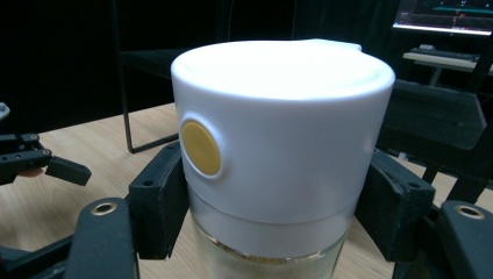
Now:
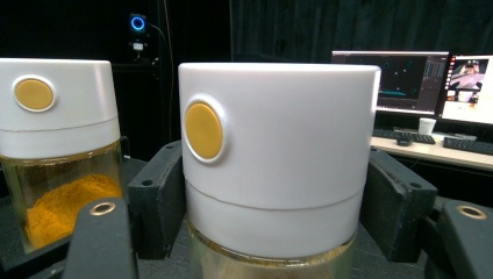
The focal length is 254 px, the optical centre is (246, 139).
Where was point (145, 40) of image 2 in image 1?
out of view
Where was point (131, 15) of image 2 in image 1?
out of view
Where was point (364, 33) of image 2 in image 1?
out of view
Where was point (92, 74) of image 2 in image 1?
out of view
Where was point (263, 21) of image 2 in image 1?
out of view
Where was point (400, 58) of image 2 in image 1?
out of view
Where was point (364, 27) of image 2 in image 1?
out of view
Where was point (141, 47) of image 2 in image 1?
out of view
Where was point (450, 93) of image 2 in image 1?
out of view
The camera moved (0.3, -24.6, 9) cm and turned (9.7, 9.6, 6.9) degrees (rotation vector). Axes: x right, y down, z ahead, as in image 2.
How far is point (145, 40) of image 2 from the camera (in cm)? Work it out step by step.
In image 1: out of view, so can't triangulate
Estimated depth ≈ 109.6 cm
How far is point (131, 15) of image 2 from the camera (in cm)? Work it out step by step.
In image 1: out of view, so can't triangulate
Estimated depth ≈ 105.2 cm
